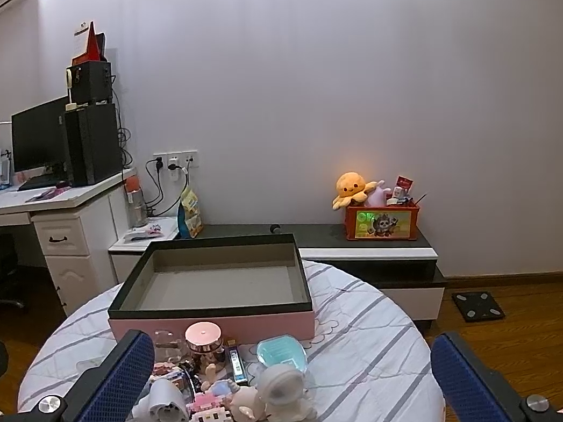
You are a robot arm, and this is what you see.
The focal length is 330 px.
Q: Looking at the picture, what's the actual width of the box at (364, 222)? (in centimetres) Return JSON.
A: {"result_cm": 14.9}
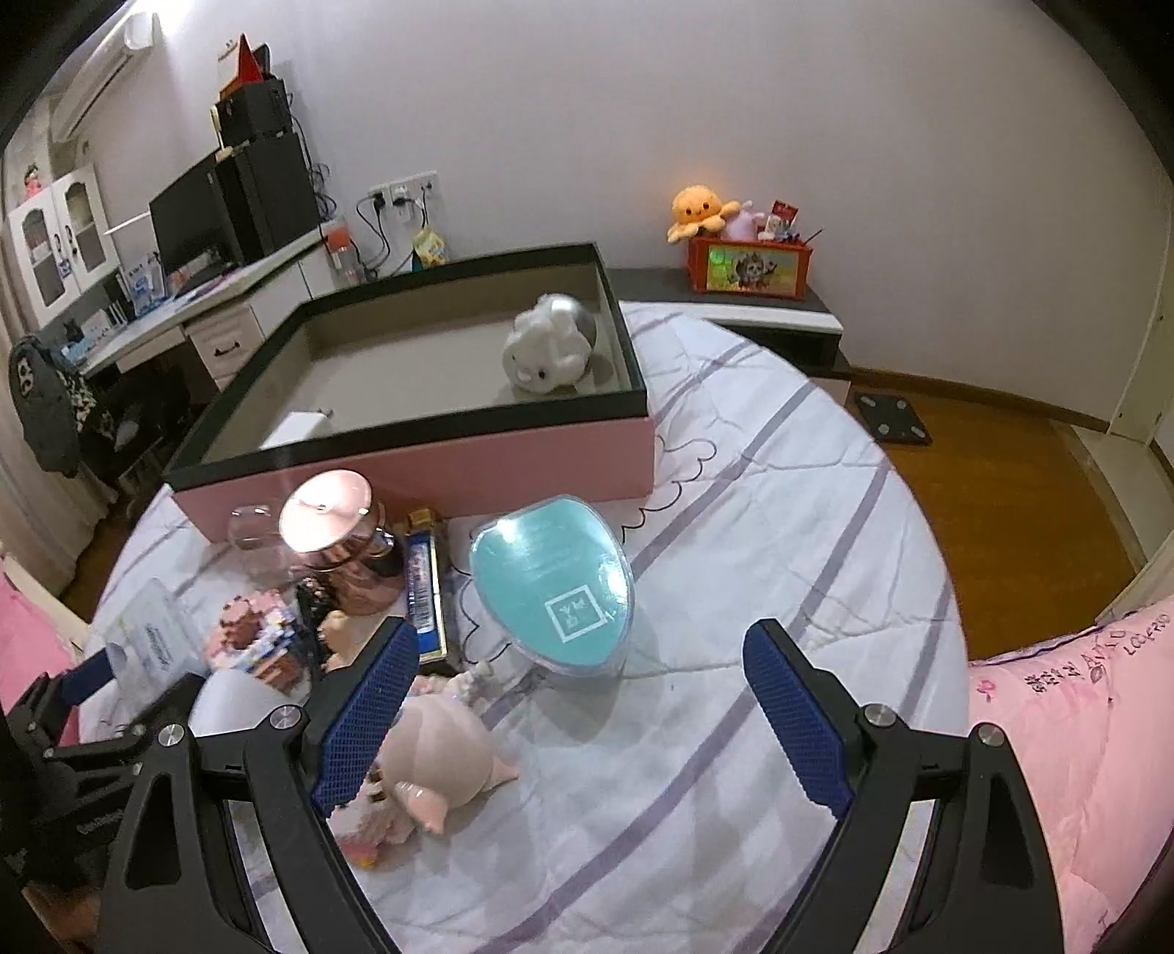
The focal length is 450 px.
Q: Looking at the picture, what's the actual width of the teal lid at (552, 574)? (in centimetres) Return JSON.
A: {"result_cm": 4.7}
